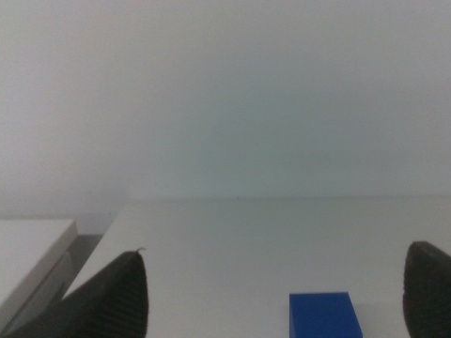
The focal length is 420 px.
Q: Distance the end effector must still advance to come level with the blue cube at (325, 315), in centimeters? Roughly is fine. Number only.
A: 17
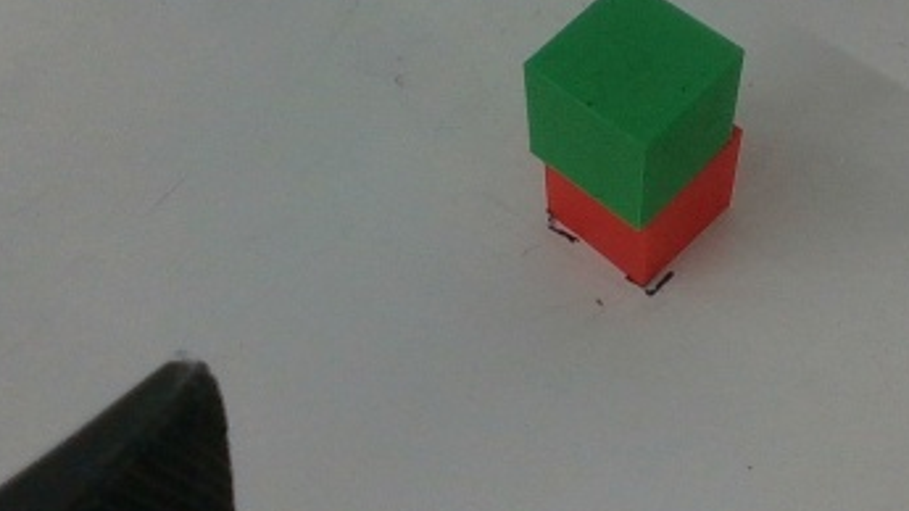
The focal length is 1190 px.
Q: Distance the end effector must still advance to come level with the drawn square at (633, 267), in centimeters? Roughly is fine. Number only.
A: 29
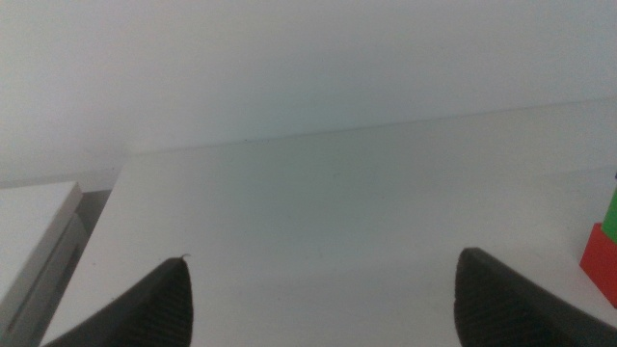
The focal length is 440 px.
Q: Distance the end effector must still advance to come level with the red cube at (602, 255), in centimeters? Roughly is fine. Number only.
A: 21
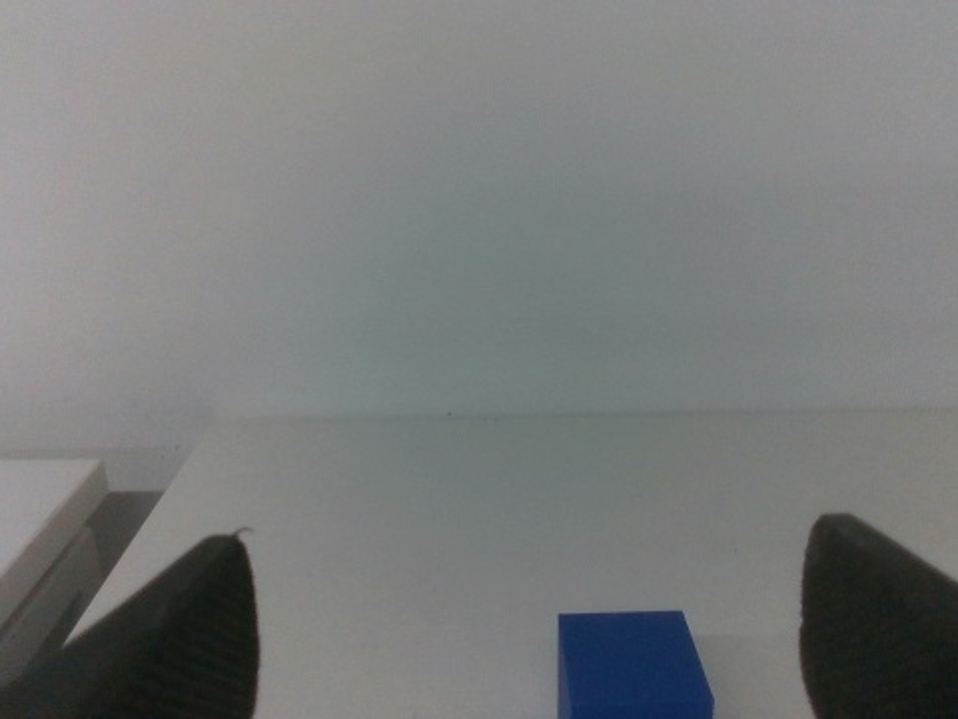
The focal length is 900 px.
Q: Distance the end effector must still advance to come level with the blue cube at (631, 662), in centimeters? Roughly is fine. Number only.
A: 18
